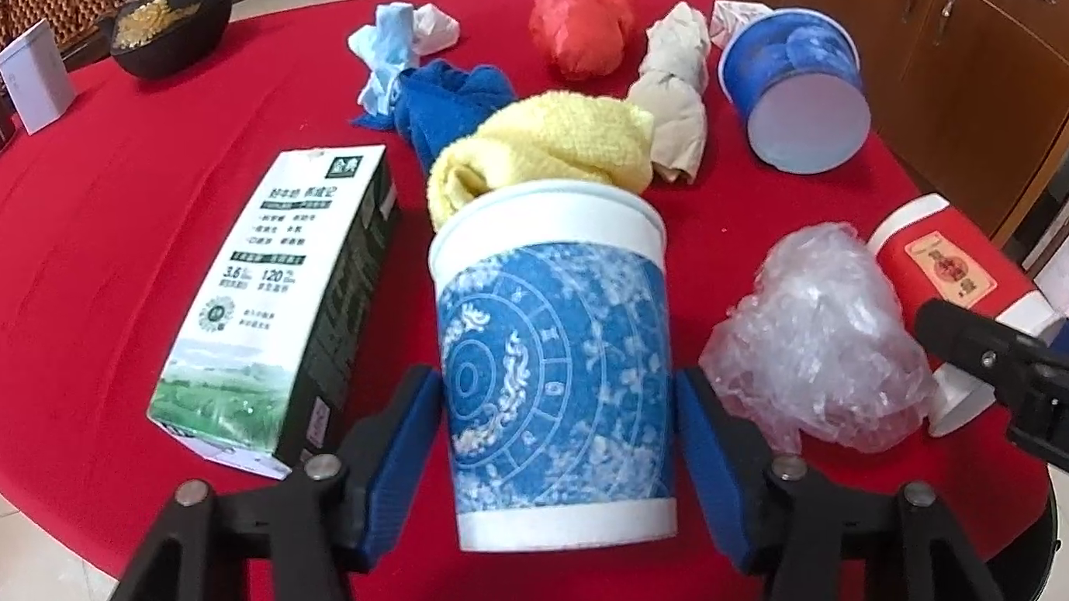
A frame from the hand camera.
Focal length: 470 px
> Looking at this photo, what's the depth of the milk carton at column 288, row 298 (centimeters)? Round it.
roughly 13 cm
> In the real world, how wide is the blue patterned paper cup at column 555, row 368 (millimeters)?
roughly 55 mm
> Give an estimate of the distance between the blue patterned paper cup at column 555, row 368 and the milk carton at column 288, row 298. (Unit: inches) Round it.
roughly 4 in
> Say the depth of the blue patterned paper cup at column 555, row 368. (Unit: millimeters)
roughly 96 mm
